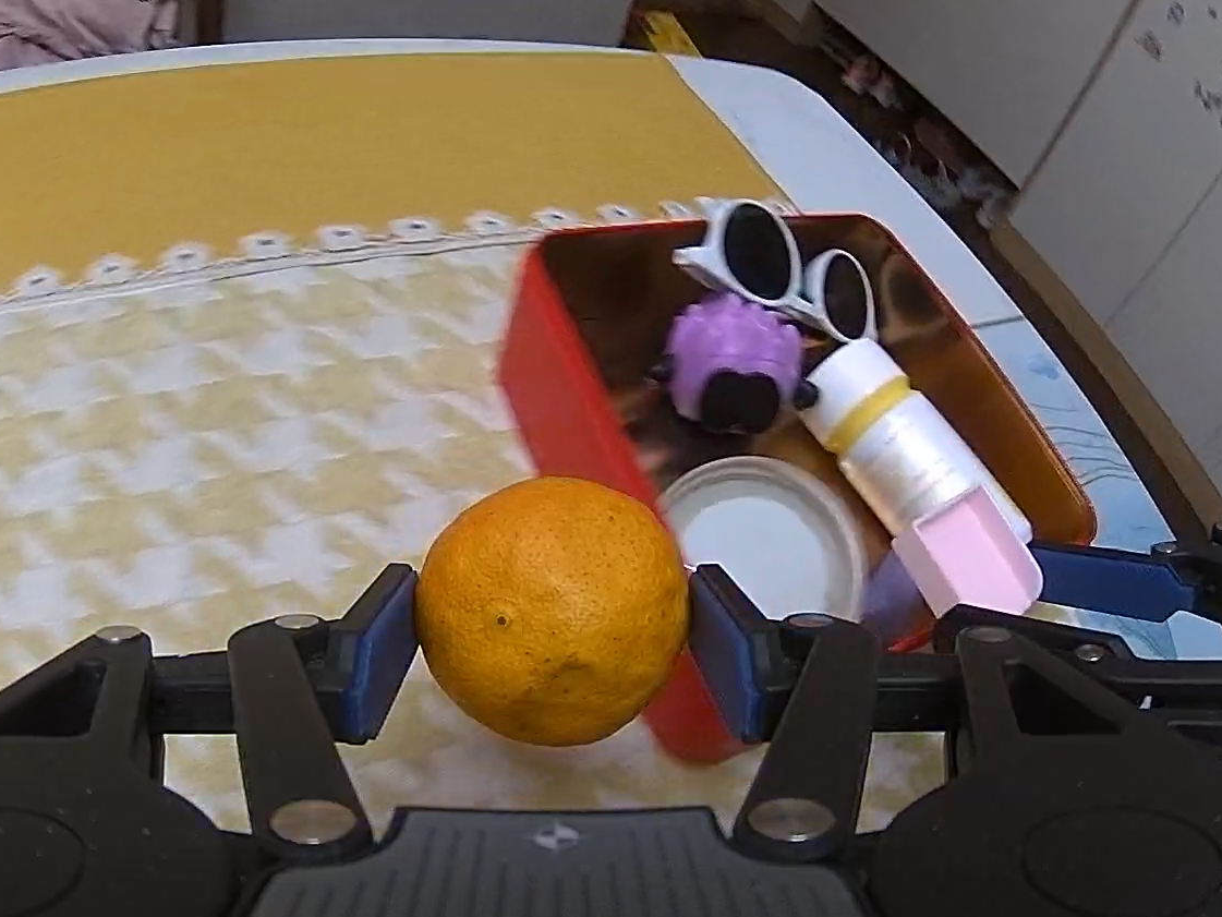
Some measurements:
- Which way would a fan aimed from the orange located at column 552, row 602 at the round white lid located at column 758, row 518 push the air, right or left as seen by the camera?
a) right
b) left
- a)
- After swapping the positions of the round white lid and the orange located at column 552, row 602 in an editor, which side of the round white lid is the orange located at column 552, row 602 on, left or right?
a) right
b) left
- a)
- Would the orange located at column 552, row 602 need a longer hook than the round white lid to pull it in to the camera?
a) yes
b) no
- b)
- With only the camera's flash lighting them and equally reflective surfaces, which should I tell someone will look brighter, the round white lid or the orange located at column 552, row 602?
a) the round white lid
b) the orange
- b)
